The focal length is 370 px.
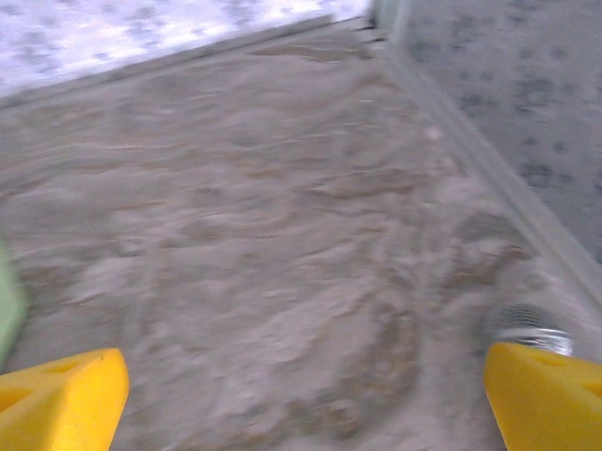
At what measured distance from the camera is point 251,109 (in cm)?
40.0

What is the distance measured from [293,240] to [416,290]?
0.111 m

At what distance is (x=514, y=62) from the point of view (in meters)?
0.360

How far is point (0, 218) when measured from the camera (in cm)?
32.9

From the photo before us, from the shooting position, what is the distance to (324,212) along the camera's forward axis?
335 millimetres

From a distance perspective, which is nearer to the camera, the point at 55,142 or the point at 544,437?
the point at 544,437

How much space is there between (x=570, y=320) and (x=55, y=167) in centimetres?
47.8

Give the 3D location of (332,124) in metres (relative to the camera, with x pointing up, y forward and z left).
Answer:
(0.108, 0.390, -0.032)

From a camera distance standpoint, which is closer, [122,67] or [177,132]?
[177,132]

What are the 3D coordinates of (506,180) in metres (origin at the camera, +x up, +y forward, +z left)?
(0.044, 0.353, -0.198)

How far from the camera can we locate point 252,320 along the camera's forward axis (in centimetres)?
28.4

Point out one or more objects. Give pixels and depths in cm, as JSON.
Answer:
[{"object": "green paper", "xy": [7, 305], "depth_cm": 28.9}]

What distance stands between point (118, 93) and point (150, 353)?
29.8cm

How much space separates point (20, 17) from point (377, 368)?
0.466m

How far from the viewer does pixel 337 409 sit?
25.4cm

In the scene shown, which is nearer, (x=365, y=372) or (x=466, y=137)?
(x=365, y=372)

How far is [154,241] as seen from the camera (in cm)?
31.9

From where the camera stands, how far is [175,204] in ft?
1.108
